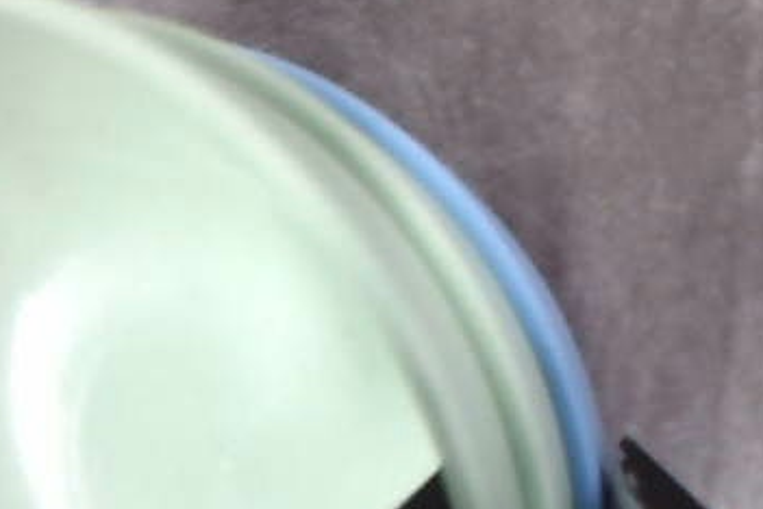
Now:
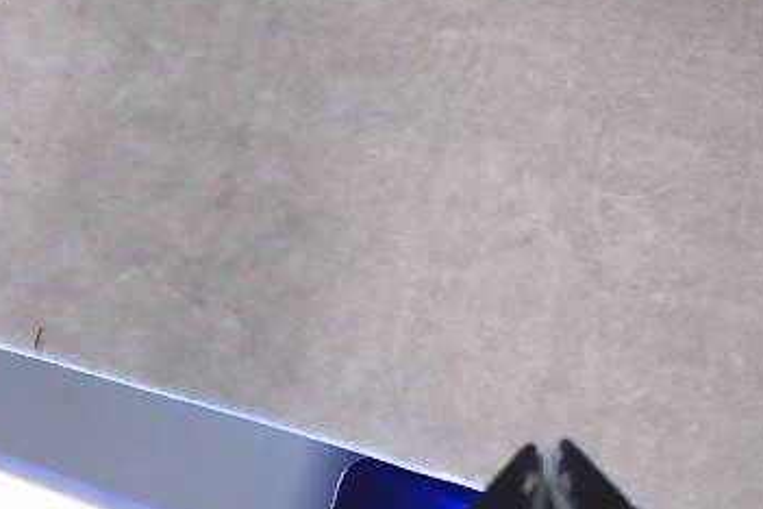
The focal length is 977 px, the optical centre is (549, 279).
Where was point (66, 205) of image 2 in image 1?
out of view
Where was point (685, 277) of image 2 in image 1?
out of view
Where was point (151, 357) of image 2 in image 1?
out of view
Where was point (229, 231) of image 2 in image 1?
out of view
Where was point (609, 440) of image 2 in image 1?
out of view
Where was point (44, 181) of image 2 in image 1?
out of view
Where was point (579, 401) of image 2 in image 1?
out of view
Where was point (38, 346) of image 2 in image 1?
out of view
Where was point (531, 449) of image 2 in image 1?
on the gripper
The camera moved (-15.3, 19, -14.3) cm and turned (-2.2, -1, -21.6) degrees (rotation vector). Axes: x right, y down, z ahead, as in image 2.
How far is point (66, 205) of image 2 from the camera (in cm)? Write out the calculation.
In image 1: out of view, so can't triangulate
Depth ≈ 41.7 cm
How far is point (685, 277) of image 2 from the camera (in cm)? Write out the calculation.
In image 1: out of view, so can't triangulate
Depth ≈ 34.0 cm
